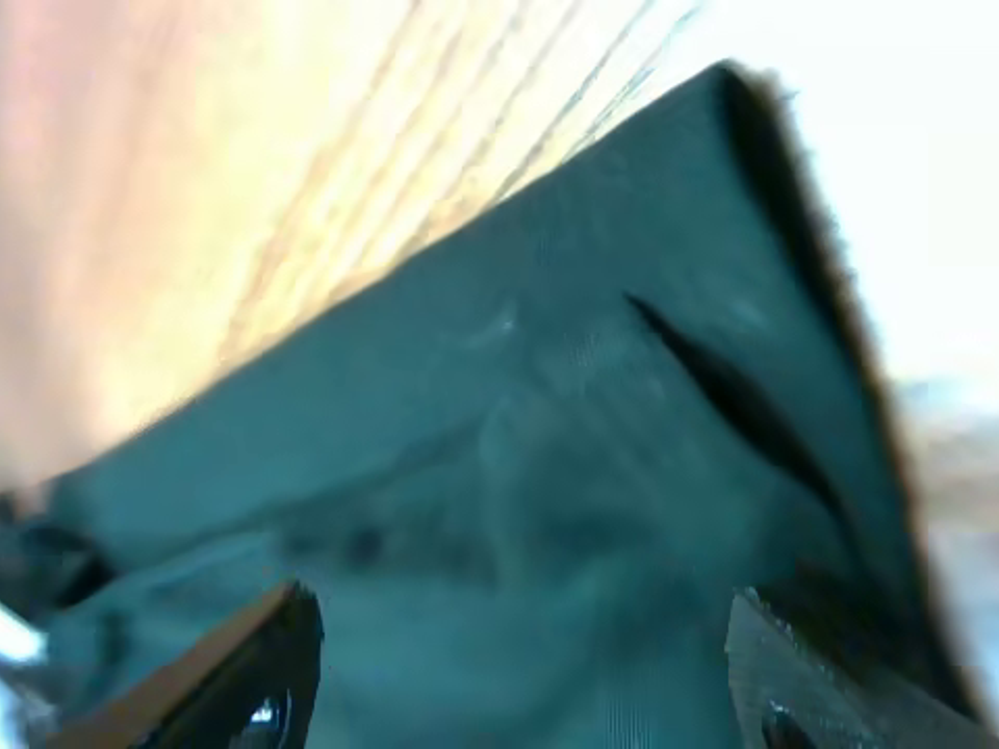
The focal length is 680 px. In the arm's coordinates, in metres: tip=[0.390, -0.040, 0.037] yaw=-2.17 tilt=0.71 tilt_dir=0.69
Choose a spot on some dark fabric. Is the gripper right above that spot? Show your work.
Dark fabric: at (554, 446)
Where the gripper would land: (665, 516)
Gap right in the picture ≈ -0.026 m
Gap up in the picture ≈ 0.008 m
Picture right, in the arm's axes = (cos(yaw), sin(yaw)) = (cos(-2.17), sin(-2.17)) = (-0.564, -0.826)
Picture up, in the arm's axes = (-sin(yaw), cos(yaw)) = (0.826, -0.564)
Move = gap right × picture right + gap up × picture up = -0.026 × (-0.564, -0.826) + 0.008 × (0.826, -0.564) = (0.021, 0.017) m
New position = tip + move = (0.390, -0.040) + (0.021, 0.017) = (0.411, -0.023) m
Length of the move = √(0.021² + 0.017²) = 0.027 m
Lined up (within 0.02 m)? 0.027 ≥ 0.02, so no
